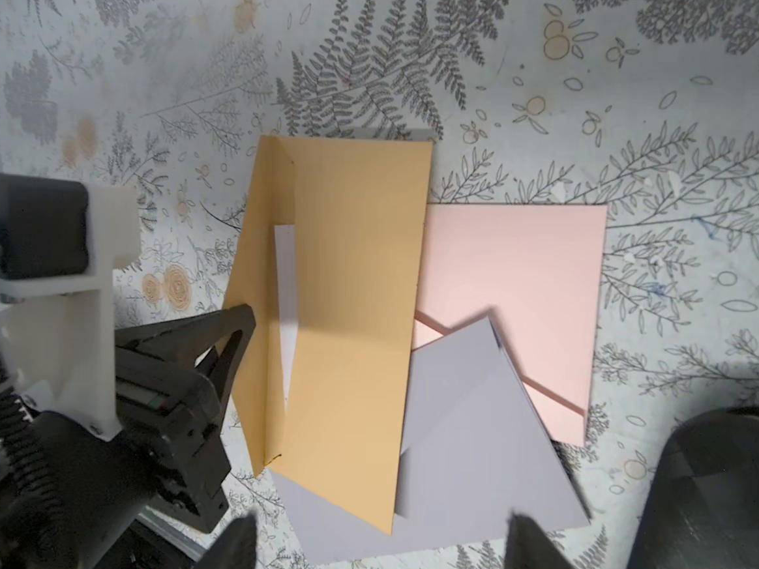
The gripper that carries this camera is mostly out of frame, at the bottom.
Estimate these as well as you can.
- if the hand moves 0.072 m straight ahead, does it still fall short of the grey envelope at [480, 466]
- Yep
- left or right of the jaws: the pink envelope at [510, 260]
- Right
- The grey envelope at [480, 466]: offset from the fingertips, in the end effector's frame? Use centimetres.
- Right by 5 cm; down by 11 cm; forward by 12 cm
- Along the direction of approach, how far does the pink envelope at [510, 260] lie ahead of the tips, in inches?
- Roughly 6 in
